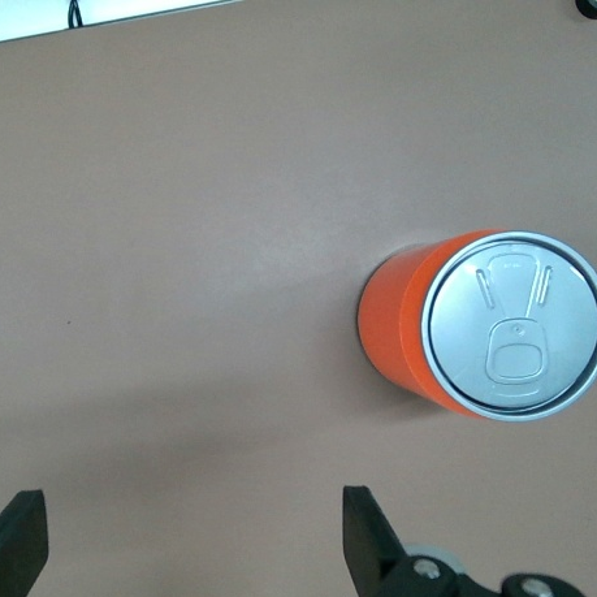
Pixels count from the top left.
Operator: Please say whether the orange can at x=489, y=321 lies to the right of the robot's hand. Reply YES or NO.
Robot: YES.
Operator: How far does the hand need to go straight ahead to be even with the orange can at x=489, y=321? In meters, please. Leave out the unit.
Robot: 0.272
